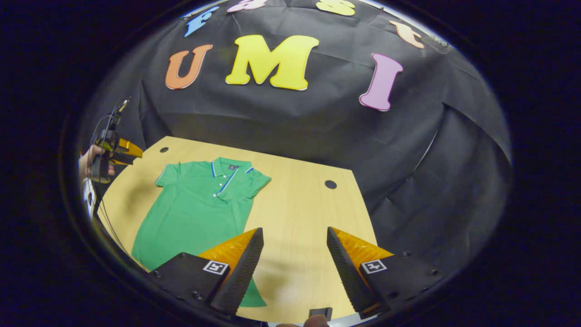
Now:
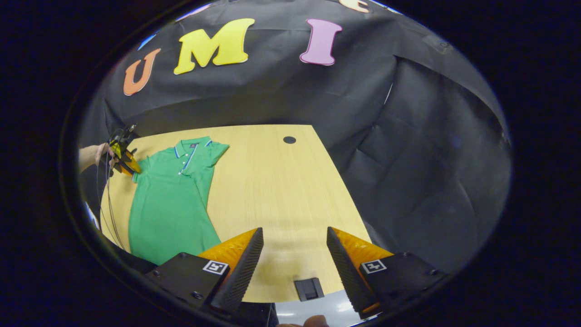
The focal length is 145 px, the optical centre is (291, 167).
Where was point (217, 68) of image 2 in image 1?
[274, 89]
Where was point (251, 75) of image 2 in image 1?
[307, 107]
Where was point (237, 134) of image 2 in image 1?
[279, 167]
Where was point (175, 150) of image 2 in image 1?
[212, 166]
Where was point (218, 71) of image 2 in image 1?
[274, 93]
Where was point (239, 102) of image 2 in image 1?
[289, 134]
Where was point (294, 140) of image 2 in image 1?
[335, 185]
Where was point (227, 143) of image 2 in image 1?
[269, 175]
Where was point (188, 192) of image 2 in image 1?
[221, 220]
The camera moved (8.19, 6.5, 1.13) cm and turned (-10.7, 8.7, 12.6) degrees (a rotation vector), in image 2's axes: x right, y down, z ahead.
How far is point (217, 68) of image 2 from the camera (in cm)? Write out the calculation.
In image 1: (274, 89)
Lens distortion: too large to triangulate
Depth by eye ≈ 40.0 cm
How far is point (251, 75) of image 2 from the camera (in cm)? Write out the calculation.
In image 1: (307, 107)
Lens distortion: too large to triangulate
Depth by eye ≈ 46.2 cm
